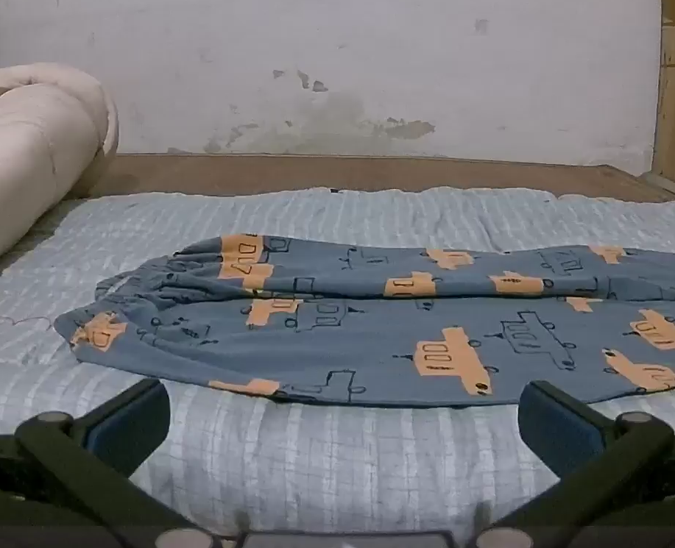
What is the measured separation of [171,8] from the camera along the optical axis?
149.5 cm

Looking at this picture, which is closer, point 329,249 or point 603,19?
point 329,249

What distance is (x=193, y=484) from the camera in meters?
0.25

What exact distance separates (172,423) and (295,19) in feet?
4.87

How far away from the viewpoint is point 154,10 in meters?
1.50

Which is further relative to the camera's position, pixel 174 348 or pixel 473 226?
pixel 473 226

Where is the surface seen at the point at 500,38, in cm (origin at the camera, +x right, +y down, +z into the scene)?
(48.5, -70.0, 147.1)

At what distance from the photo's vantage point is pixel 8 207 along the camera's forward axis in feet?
1.73

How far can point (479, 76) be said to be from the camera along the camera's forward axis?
4.977ft

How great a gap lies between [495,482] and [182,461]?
151mm

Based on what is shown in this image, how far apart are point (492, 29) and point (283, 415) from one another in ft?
4.97

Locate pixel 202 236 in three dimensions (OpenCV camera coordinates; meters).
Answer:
(-0.159, -0.044, 0.630)

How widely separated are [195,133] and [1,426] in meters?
1.50

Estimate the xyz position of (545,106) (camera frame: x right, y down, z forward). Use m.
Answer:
(0.635, -0.510, 1.532)

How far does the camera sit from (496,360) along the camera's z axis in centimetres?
33.5

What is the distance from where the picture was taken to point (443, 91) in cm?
154.1

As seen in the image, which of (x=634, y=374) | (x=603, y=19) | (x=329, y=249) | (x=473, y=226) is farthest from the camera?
(x=603, y=19)

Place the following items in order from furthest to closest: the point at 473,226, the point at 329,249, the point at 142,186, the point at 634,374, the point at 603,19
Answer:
the point at 603,19, the point at 142,186, the point at 473,226, the point at 329,249, the point at 634,374

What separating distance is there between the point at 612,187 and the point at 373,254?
0.93m

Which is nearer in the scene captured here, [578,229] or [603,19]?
[578,229]

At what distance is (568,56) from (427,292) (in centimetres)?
138.9

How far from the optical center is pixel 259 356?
0.34m

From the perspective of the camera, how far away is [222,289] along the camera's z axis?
1.429ft
